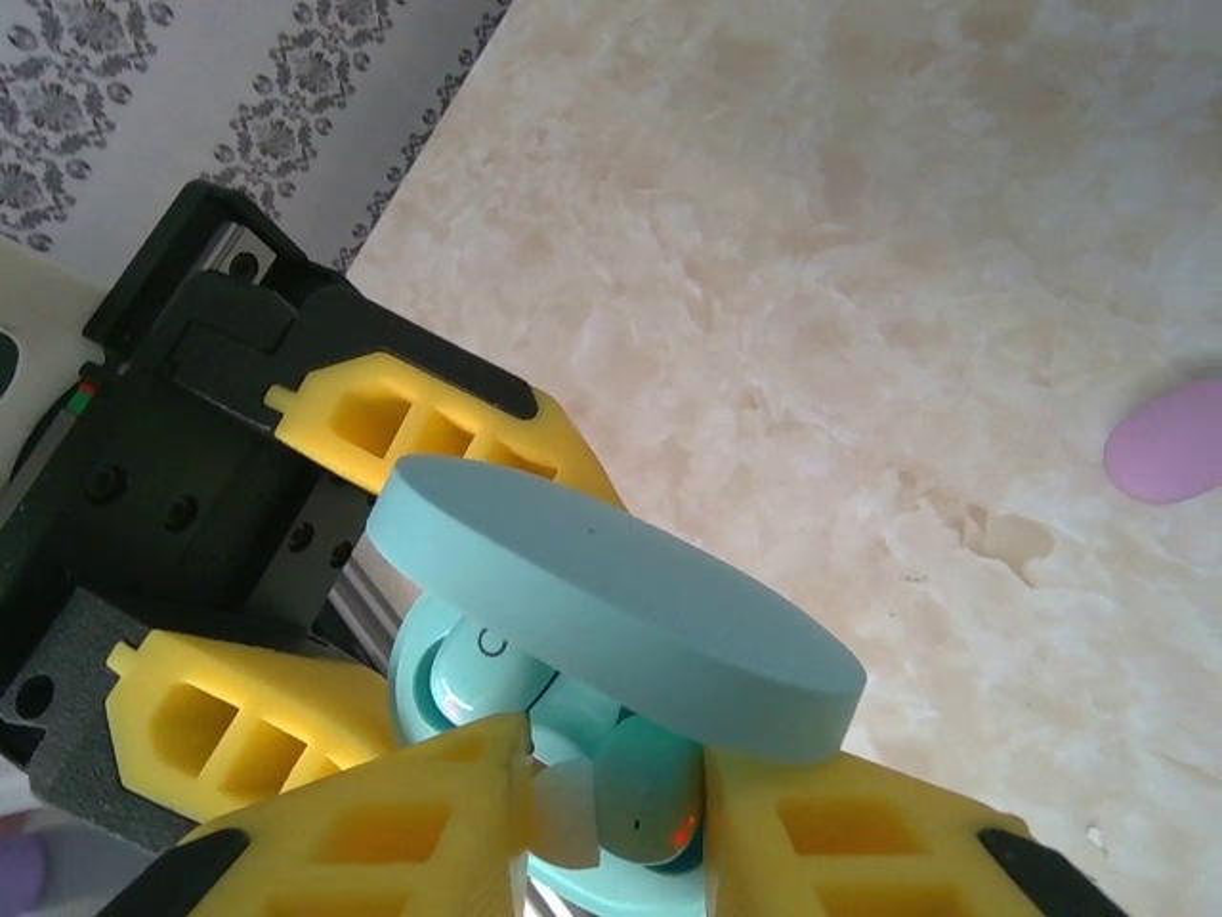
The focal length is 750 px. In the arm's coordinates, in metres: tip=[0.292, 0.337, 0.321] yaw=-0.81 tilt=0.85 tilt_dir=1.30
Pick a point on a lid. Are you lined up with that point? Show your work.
Lid: at (600, 593)
Going straight down, the gripper lands at: (616, 750)
Gap right in the picture ≈ 0.010 m (measured in the arm's xy plane; from this camera angle, the point appears left of the landing spot)
Gap up in the picture ≈ 0.018 m
Picture right, in the arm's axes = (cos(yaw), sin(yaw)) = (cos(-0.81), sin(-0.81)) = (0.689, -0.724)
Picture up, in the arm's axes = (-sin(yaw), cos(yaw)) = (0.724, 0.689)
Move = gap right · picture right + gap up · picture up = 0.010 · (0.689, -0.724) + 0.018 · (0.724, 0.689) = (0.020, 0.005) m
Target = tip + move = (0.292, 0.337) + (0.020, 0.005) = (0.312, 0.342) m
Length of the move = √(0.020² + 0.005²) = 0.021 m
Lined up (within 0.02 m)? 0.021 ≥ 0.02, so no
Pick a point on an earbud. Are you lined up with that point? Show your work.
Earbud: at (482, 677)
Going straight down, the gripper lands at: (616, 750)
Gap right in the picture ≈ -0.018 m
Gap up in the picture ≈ 0.009 m
Picture right, in the arm's axes = (cos(yaw), sin(yaw)) = (cos(-0.81), sin(-0.81)) = (0.689, -0.724)
Picture up, in the arm's axes = (-sin(yaw), cos(yaw)) = (0.724, 0.689)
Move = gap right · picture right + gap up · picture up = -0.018 · (0.689, -0.724) + 0.009 · (0.724, 0.689) = (-0.006, 0.019) m
Target = tip + move = (0.292, 0.337) + (-0.006, 0.019) = (0.286, 0.356) m
Length of the move = √((-0.006)² + 0.019²) = 0.01992 m
Lined up (within 0.02 m)? 0.01992 < 0.02, so yes
